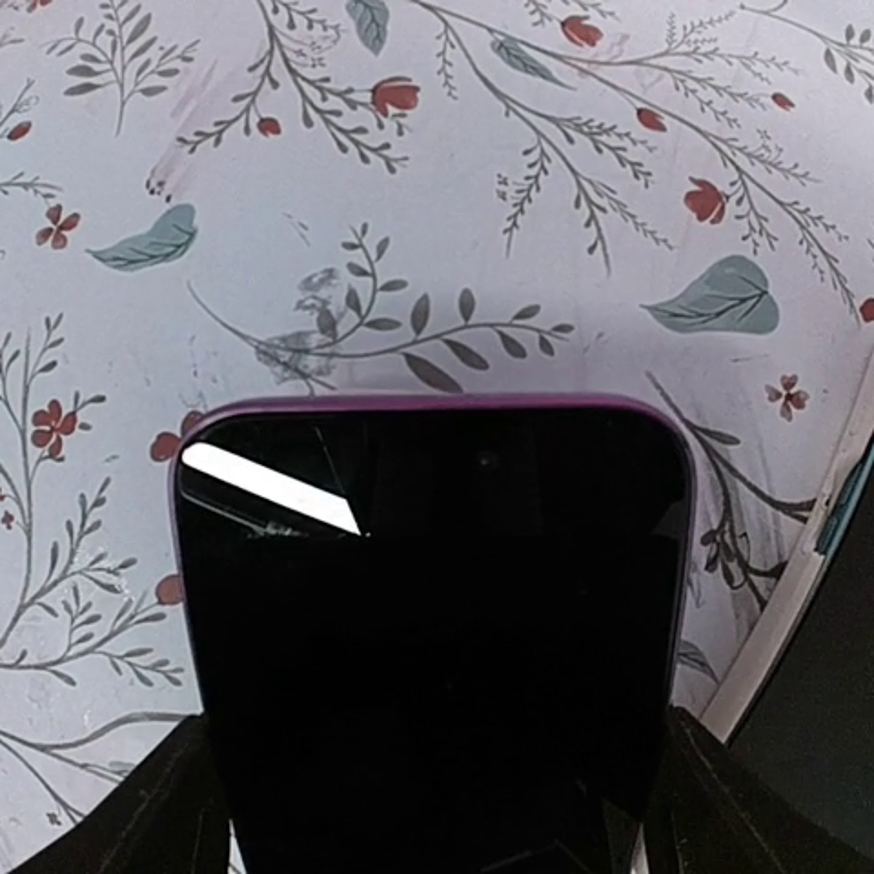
1. Give me the depth of the phone near (436, 587).
[a] 6.7 inches
[b] 3.8 inches
b
2. Gripper needs to face the phone near (436, 587). What's the shift across and up/down?
[a] 0.0 inches left / 1.0 inches down
[b] 0.0 inches left / 1.0 inches up
b
